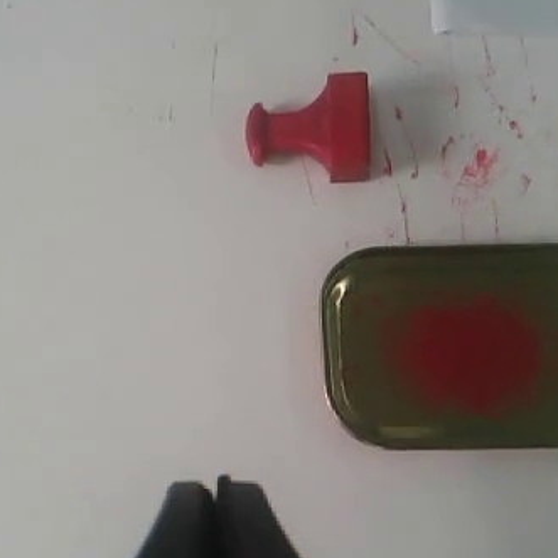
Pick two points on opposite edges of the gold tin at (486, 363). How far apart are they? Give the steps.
Physical size ≈ 8.6 cm
Edge pixels: (484, 247), (489, 447)
Apparent size = √((489 - 484)² + (447 - 247)²) = 200 px
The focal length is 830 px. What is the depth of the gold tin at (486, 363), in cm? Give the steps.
Distance from the camera = focal length × physical size / apparent size = 830 × 8.6 / 200 = 35.7 cm
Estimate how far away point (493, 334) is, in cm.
35.2
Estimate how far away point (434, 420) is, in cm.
34.1
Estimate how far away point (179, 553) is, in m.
0.093
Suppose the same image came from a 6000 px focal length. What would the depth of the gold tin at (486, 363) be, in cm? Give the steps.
Distance from the camera = focal length × physical size / apparent size = 6000 × 8.6 / 200 = 258.0 cm
